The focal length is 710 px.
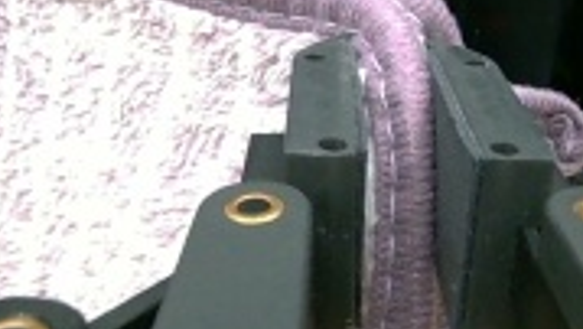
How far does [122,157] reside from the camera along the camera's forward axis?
148mm

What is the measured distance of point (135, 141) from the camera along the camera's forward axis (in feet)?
0.48

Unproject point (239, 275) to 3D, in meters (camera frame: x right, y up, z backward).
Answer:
(-0.004, -0.009, -0.063)

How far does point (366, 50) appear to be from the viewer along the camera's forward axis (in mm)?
108

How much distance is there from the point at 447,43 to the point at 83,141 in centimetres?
8.2

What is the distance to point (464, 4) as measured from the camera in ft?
6.40

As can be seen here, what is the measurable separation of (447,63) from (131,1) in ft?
0.27

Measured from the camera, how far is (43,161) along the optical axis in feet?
0.52

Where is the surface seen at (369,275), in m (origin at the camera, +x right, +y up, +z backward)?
(0.010, -0.014, -0.093)

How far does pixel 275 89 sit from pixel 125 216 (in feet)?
0.13

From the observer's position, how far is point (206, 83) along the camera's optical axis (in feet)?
0.46

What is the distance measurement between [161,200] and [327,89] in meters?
0.06

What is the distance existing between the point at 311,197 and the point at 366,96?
26 mm

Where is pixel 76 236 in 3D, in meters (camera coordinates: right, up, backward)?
(-0.043, -0.014, -0.149)

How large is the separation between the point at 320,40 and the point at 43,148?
7.3 centimetres

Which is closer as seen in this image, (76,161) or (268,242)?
(268,242)

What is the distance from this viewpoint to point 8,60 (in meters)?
0.16

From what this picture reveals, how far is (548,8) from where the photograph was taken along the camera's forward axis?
142.8 cm

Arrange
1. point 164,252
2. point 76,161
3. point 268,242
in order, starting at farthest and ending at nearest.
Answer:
point 76,161 > point 164,252 > point 268,242

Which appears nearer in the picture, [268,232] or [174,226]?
[268,232]

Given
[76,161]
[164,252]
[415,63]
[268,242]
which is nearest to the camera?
[268,242]

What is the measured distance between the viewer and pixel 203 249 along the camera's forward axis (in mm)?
67

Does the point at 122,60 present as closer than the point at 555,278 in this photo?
No
